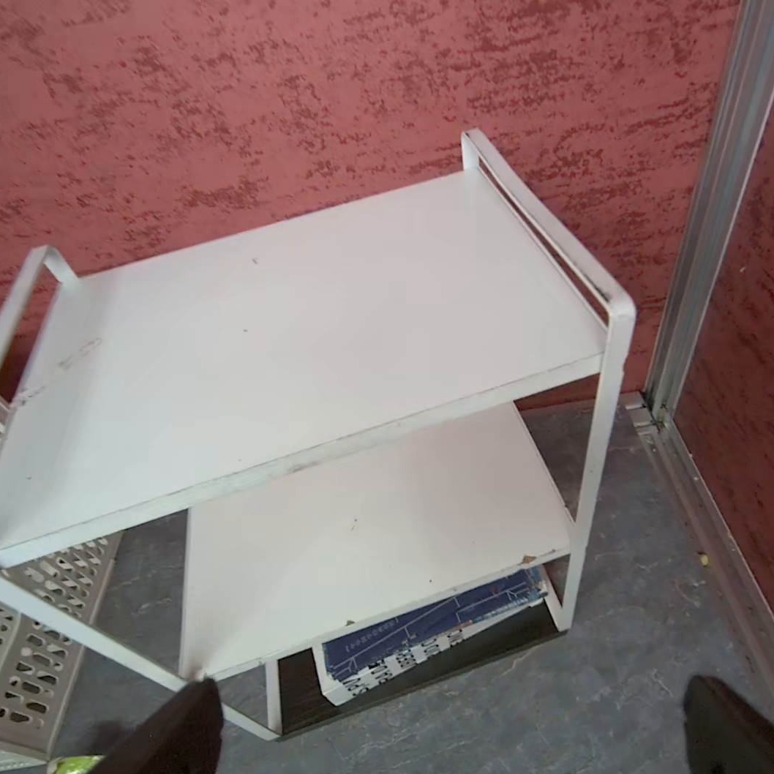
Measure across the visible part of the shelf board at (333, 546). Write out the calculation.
Actual span ≈ 28.9 cm
Edges: (184, 600), (546, 471)
Span in pixels = √((546 - 184)² + (600 - 471)²) = 384 px
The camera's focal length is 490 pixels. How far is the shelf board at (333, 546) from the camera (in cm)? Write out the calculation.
Distance from the camera = focal length × actual span / span in pixels = 490 × 28.9 / 384 = 36.9 cm
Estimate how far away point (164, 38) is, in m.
0.358
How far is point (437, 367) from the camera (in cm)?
23.3
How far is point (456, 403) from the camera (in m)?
0.219
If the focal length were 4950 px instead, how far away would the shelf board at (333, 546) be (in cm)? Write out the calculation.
Distance from the camera = focal length × actual span / span in pixels = 4950 × 28.9 / 384 = 372.5 cm
